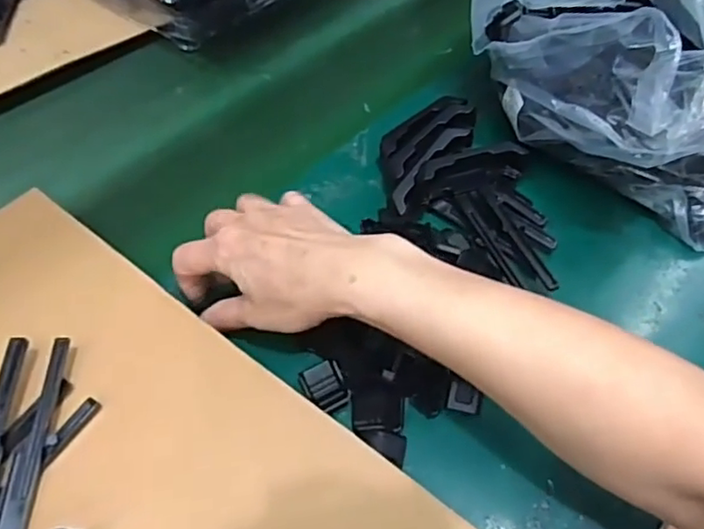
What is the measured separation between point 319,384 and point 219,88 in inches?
12.72

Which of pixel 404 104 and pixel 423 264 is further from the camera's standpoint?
pixel 404 104

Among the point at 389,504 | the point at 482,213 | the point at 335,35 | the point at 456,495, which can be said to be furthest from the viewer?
the point at 335,35

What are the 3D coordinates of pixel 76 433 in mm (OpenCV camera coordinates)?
(-143, 88, 353)

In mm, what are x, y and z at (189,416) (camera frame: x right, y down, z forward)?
(-86, 81, 354)

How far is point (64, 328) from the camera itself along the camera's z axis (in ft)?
1.274

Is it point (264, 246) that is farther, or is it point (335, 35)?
point (335, 35)

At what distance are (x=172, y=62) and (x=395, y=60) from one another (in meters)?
0.214

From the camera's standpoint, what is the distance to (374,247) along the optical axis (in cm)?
33.5

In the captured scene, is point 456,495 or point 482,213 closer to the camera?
point 456,495

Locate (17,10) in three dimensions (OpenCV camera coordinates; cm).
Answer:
(-33.8, -26.2, 65.0)

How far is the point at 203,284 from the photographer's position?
0.418 meters

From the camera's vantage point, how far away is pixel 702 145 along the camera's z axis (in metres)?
0.340

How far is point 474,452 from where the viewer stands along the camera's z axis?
36.2 cm

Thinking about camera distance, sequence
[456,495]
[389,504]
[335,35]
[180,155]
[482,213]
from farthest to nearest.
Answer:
[335,35]
[180,155]
[482,213]
[456,495]
[389,504]

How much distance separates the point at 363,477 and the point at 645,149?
0.843ft

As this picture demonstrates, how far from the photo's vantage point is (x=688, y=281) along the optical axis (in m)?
0.425

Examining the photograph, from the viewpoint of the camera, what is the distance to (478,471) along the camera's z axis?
35.7 cm

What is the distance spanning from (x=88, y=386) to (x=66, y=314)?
0.171 feet

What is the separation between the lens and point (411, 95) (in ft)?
1.803

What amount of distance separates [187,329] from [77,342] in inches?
2.51

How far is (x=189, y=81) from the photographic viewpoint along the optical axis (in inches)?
22.81

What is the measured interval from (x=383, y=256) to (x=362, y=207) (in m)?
0.140
